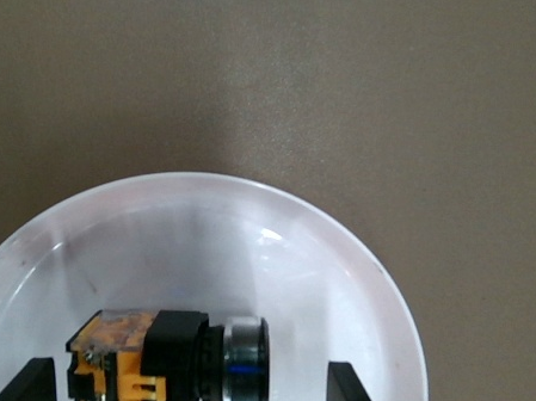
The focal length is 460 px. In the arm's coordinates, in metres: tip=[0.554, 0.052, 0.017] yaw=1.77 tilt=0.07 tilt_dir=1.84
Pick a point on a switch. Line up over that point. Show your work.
Switch: pixel (170, 368)
Where the gripper would land: (195, 372)
Offset right in the picture ~ -0.008 m
Offset up in the picture ~ 0.009 m
Picture right, in the arm's axes = (cos(yaw), sin(yaw)) = (cos(1.77), sin(1.77)) = (-0.198, 0.980)
Picture up, in the arm's axes = (-sin(yaw), cos(yaw)) = (-0.980, -0.198)
Move = offset right * picture right + offset up * picture up = -0.008 * (-0.198, 0.980) + 0.009 * (-0.980, -0.198) = (-0.007, -0.010) m
Goal = tip + move = (0.554, 0.052) + (-0.007, -0.010) = (0.547, 0.042) m
Length of the move = sqrt((-0.007)**2 + (-0.010)**2) = 0.012 m
Lined up before moving (within 0.02 m)? 0.012 < 0.02, so yes
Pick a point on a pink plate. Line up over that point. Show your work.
Pink plate: pixel (177, 240)
Where the gripper would land: (195, 372)
Offset right in the picture ~ -0.006 m
Offset up in the picture ~ 0.045 m
Picture right, in the arm's axes = (cos(yaw), sin(yaw)) = (cos(1.77), sin(1.77)) = (-0.198, 0.980)
Picture up, in the arm's axes = (-sin(yaw), cos(yaw)) = (-0.980, -0.198)
Move = offset right * picture right + offset up * picture up = -0.006 * (-0.198, 0.980) + 0.045 * (-0.980, -0.198) = (-0.043, -0.015) m
Goal = tip + move = (0.554, 0.052) + (-0.043, -0.015) = (0.511, 0.037) m
Length of the move = sqrt((-0.043)**2 + (-0.015)**2) = 0.046 m
Lined up before moving (within 0.02 m)? 0.046 >= 0.02, so no
